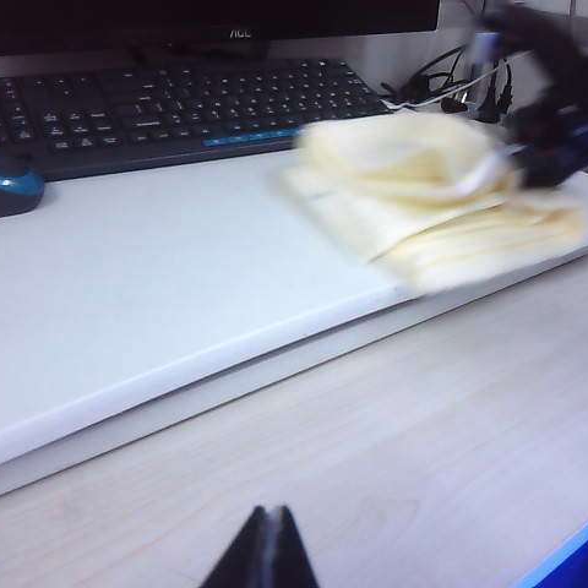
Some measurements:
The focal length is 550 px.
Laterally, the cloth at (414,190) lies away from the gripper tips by 0.066 metres to the right.
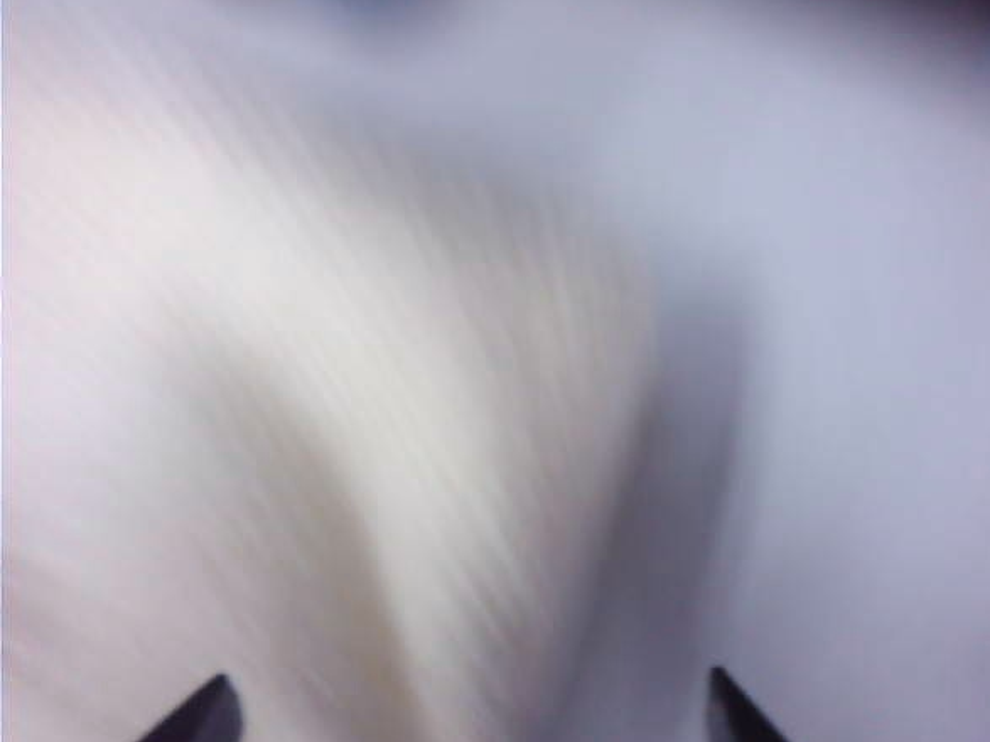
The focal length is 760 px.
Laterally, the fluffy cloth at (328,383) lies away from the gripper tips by 0.054 metres to the left.
